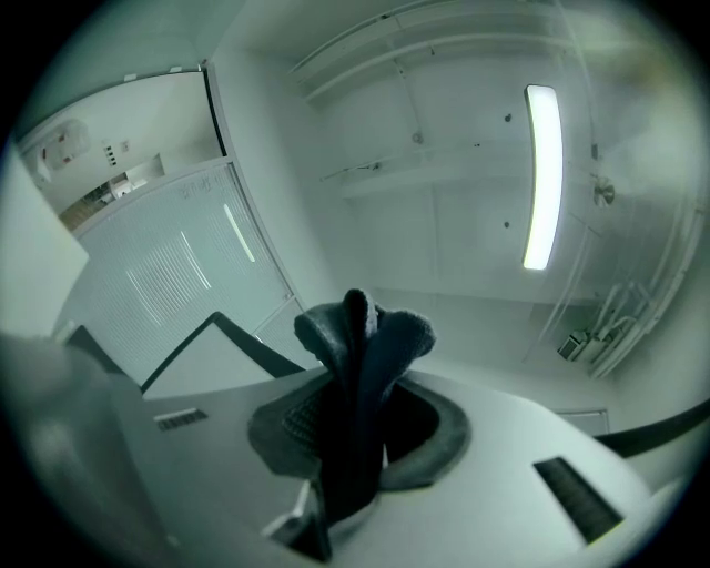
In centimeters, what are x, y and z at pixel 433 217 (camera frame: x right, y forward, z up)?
(85.8, 179.9, 75.8)

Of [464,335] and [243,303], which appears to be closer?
[243,303]

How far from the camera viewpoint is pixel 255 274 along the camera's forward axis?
1231 mm

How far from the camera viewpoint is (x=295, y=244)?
153.5cm

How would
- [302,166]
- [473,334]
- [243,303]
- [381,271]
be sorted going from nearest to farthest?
1. [243,303]
2. [302,166]
3. [473,334]
4. [381,271]

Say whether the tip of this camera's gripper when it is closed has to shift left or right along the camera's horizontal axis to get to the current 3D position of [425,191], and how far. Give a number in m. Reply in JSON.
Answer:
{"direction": "right", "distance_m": 0.734}

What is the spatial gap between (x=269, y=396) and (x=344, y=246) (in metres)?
2.177

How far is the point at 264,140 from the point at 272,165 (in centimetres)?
25.2

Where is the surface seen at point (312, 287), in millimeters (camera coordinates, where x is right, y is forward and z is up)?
(-511, 1758, -56)

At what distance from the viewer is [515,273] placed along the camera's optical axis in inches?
64.98

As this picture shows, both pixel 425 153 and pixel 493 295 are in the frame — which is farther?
pixel 493 295

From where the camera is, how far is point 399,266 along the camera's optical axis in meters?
2.444

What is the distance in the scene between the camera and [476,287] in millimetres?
2041

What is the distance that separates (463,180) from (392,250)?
1.251 metres

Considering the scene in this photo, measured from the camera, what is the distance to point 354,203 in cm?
213.5

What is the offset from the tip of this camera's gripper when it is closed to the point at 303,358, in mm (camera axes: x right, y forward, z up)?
(-628, 1630, -806)

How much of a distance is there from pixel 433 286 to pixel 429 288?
0.068m

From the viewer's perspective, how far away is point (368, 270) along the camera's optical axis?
2.740 metres

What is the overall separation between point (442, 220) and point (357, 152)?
1.262m

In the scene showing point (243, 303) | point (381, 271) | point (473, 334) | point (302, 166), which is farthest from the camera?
point (381, 271)

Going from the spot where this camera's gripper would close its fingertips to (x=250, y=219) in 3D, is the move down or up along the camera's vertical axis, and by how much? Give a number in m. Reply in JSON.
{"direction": "up", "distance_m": 0.555}

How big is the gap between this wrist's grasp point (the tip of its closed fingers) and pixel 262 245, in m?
1.445

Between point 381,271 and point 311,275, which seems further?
point 381,271

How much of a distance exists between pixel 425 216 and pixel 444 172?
1.792 ft

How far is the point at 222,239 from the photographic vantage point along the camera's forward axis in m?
0.977

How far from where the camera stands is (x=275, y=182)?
1266 mm

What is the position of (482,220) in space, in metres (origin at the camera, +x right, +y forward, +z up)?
(1.355, 1.557, 0.695)
